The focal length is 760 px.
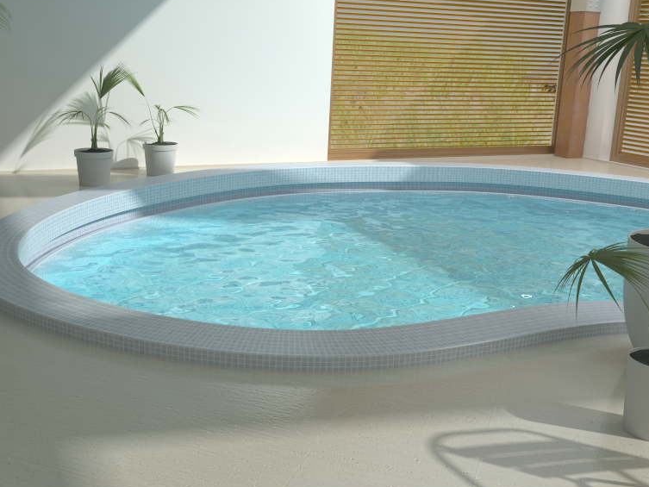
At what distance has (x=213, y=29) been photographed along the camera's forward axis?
9.27 meters

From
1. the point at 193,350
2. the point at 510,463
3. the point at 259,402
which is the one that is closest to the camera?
the point at 510,463

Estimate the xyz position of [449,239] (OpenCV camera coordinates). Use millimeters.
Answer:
(1224, -44, 7570)

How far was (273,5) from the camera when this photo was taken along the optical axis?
9542 millimetres

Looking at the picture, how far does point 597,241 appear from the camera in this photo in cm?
776

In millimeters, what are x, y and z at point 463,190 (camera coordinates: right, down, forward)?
(1843, -713, 10249)

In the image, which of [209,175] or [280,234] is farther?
[209,175]

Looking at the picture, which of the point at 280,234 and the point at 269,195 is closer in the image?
the point at 280,234

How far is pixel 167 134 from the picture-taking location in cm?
933

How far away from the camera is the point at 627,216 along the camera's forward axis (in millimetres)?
9053

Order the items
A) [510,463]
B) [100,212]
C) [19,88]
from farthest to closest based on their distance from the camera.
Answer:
[19,88]
[100,212]
[510,463]

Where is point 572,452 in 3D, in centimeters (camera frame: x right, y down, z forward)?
(98, 83, 310)

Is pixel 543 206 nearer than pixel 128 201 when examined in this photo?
No

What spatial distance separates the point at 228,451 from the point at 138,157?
6824 millimetres

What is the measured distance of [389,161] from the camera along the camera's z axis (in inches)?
425

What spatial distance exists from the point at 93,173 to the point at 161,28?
2.14 m

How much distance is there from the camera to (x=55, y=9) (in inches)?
331

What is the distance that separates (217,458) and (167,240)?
433 centimetres

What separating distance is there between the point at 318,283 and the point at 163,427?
2.96 meters

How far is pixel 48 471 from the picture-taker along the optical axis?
2737 millimetres

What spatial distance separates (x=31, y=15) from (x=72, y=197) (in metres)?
2.63

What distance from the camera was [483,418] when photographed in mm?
3339

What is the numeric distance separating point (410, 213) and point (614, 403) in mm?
5249
